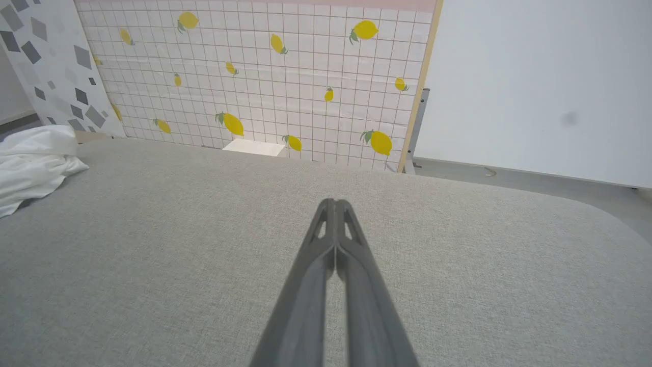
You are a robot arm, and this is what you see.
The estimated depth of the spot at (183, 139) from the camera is 42.7 in.
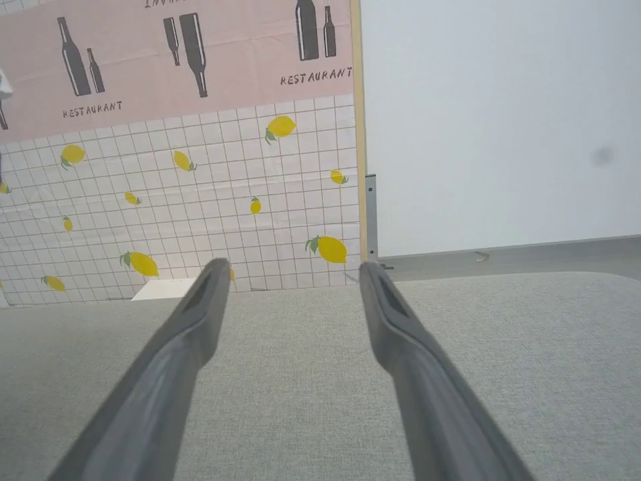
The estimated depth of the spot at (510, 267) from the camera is 45.8 in.
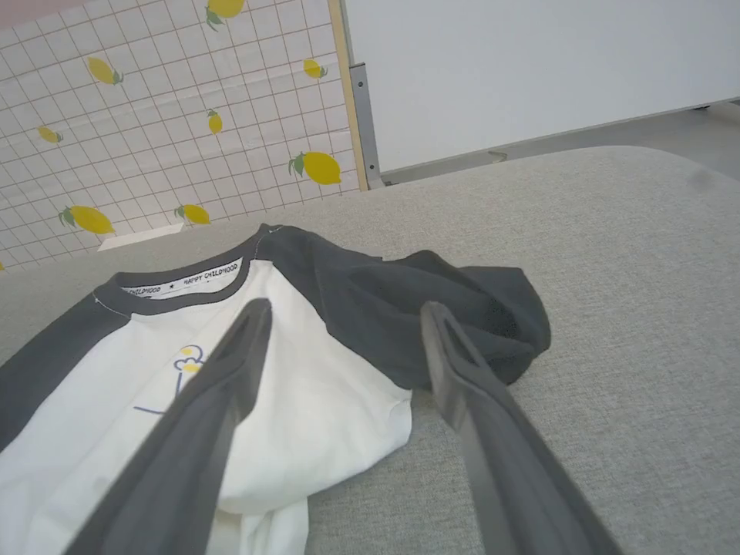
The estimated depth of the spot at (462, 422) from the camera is 3.1 in.
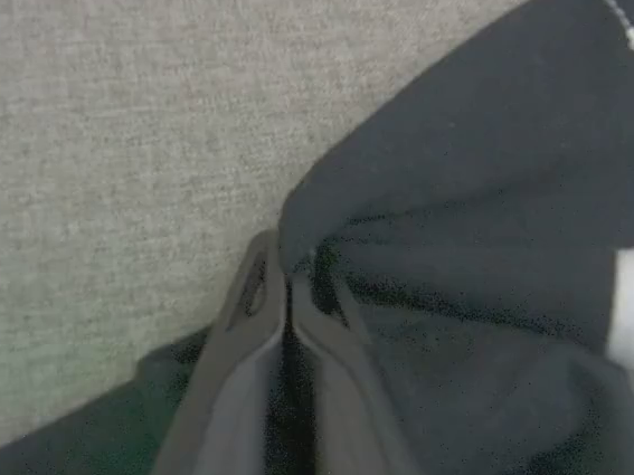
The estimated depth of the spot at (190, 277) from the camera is 3.8 in.
